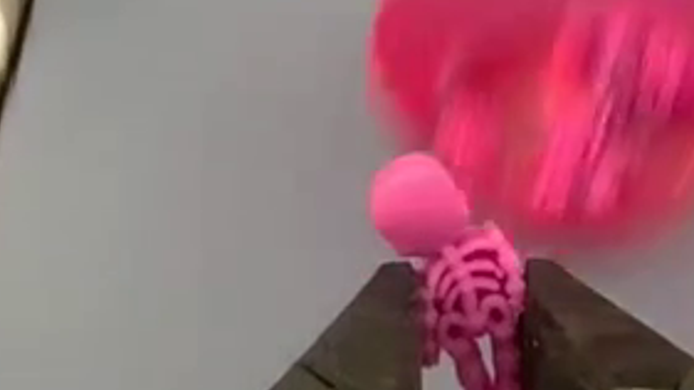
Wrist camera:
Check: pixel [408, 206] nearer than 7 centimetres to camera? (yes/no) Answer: no
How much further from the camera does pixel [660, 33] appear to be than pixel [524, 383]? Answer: about 15.9 centimetres
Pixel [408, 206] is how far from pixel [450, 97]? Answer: about 18.1 centimetres
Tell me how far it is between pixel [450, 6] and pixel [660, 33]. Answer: about 7.2 centimetres
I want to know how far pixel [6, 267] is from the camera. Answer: about 29.0 centimetres
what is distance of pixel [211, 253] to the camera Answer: about 27.2 centimetres
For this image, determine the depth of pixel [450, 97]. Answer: about 27.4 centimetres
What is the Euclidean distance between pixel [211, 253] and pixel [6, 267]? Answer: about 7.7 centimetres
